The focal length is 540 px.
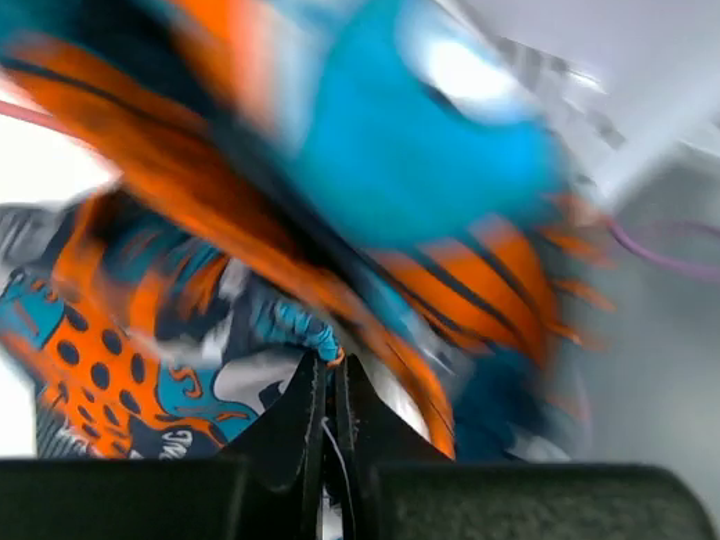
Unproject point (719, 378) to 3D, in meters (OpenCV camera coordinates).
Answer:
(0.302, 0.092, 0.455)

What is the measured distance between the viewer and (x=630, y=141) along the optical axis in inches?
11.66

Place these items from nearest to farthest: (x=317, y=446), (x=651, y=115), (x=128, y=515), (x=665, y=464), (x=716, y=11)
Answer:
(x=128, y=515)
(x=317, y=446)
(x=716, y=11)
(x=651, y=115)
(x=665, y=464)

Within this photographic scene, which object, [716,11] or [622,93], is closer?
[716,11]

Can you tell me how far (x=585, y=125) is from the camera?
0.307m

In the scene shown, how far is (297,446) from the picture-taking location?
0.267 ft

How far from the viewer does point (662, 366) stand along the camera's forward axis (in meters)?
0.476

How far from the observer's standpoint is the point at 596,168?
308 mm

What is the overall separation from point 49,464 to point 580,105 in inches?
12.75

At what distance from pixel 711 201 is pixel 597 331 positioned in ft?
0.543

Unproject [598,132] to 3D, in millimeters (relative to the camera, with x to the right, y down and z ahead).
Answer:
(131, -76, 304)

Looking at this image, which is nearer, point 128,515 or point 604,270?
point 128,515

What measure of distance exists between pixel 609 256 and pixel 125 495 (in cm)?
55.0

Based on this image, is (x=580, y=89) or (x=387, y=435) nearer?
(x=387, y=435)

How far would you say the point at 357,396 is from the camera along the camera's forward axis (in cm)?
10.7

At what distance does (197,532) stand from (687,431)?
1.692 ft

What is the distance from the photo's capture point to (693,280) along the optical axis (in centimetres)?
49.5

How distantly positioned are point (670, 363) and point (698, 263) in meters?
0.098

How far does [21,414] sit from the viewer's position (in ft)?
1.270

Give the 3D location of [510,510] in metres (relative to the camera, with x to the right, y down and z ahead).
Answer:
(0.009, 0.015, 0.033)

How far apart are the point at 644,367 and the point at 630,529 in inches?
20.13

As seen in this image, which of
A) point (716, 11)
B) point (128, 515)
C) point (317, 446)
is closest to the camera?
point (128, 515)

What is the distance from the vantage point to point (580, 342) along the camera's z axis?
0.483 meters
